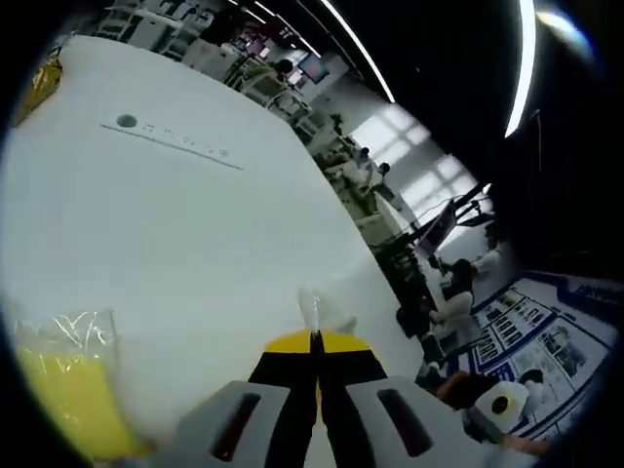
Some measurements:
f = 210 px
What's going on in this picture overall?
A gripper reaches over a broad white surface with a few shiny and clear plastic packets on it, seen through a tilted wide-angle lens. Behind it is a busy indoor room where several people sit among chairs and screens, with bright windows and a dark ceiling.
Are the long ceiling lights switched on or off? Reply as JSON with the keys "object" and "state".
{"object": "ceiling lights", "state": "on"}
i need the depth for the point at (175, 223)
19.8 cm
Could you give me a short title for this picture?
Gripper's View in a Busy Workspace
